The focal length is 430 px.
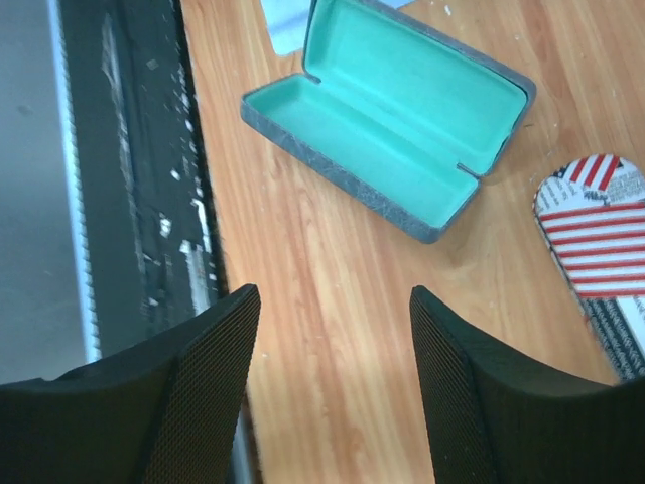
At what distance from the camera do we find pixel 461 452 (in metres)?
0.079

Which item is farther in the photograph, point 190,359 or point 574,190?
point 574,190

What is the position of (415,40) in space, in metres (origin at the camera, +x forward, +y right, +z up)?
(0.265, 0.058, 0.125)

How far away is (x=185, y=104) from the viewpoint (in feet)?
1.222

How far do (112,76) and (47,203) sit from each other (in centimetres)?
12.8

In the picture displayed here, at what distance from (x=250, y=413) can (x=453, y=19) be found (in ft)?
1.073

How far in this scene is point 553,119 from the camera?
28.0 cm

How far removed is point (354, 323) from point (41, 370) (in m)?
0.282

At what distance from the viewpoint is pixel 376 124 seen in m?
0.312

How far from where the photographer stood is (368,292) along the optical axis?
0.308m

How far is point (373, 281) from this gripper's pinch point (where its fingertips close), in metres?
0.162

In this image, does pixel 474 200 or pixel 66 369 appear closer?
pixel 474 200

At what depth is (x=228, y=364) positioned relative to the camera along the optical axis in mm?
112

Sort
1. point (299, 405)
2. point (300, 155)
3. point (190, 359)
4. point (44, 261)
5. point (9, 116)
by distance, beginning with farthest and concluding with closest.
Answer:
point (9, 116), point (44, 261), point (299, 405), point (300, 155), point (190, 359)

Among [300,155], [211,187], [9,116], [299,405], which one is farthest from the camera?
[9,116]

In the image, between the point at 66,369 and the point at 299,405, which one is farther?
the point at 66,369

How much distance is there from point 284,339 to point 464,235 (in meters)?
0.150

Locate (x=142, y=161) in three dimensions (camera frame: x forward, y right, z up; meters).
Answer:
(0.379, -0.153, 0.068)

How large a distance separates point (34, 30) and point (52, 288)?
0.816 ft

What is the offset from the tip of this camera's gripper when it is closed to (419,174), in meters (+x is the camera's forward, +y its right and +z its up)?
(0.143, 0.063, 0.064)

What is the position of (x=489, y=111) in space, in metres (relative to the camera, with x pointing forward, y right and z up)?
(0.258, 0.102, 0.080)

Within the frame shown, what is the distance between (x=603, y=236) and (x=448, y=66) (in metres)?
0.135

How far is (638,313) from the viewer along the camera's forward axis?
22.3 cm

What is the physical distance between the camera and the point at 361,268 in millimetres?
311

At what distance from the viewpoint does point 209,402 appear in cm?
9.8

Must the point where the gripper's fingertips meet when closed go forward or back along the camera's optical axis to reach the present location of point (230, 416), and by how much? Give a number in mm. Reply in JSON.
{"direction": "back", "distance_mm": 35}

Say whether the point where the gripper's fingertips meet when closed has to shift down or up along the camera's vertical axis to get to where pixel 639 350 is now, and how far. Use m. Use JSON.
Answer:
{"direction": "down", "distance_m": 0.040}
